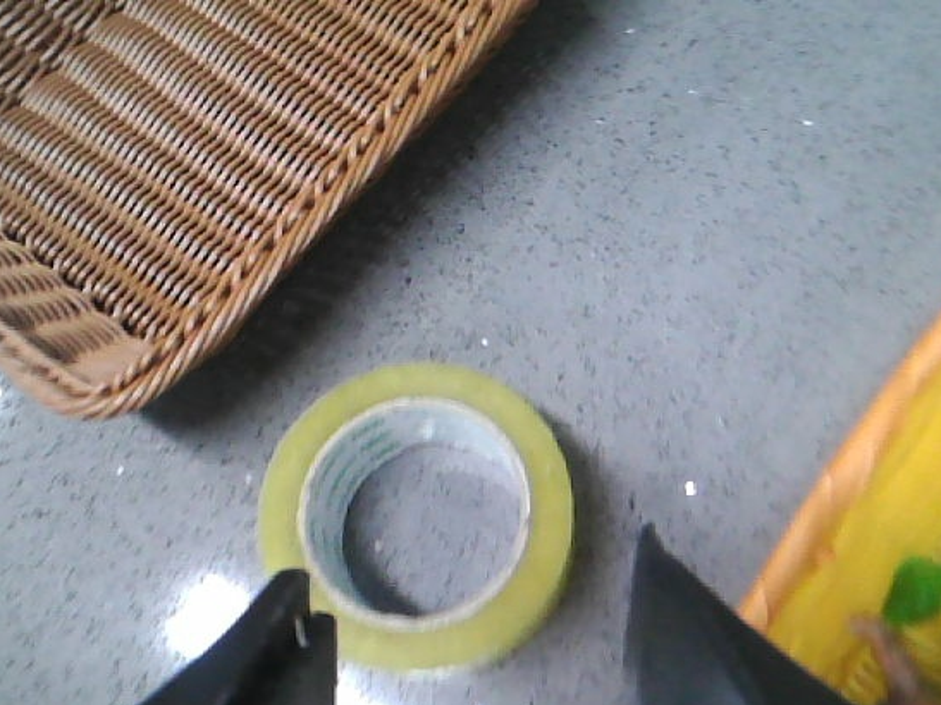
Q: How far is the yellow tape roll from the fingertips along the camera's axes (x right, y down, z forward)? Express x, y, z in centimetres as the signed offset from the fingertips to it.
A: (-2.8, -2.5, 18.9)
